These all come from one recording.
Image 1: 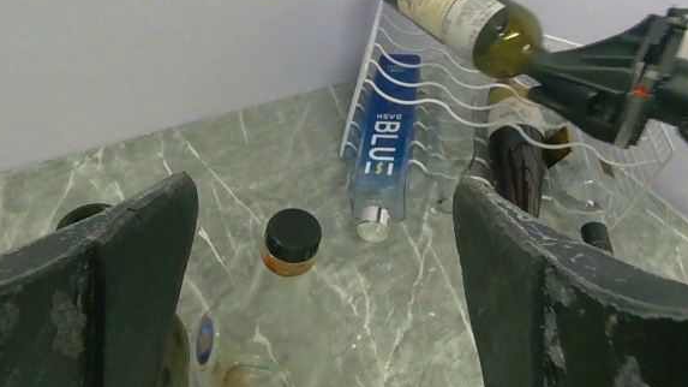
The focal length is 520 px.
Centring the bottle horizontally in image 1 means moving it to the left.
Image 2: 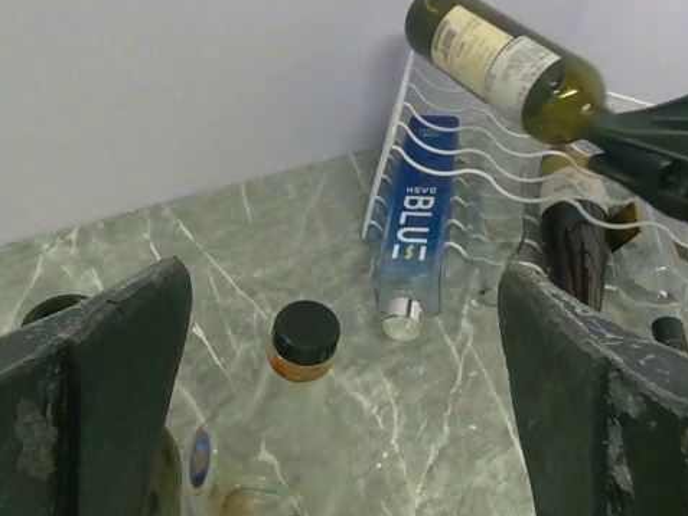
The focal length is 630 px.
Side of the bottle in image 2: right.
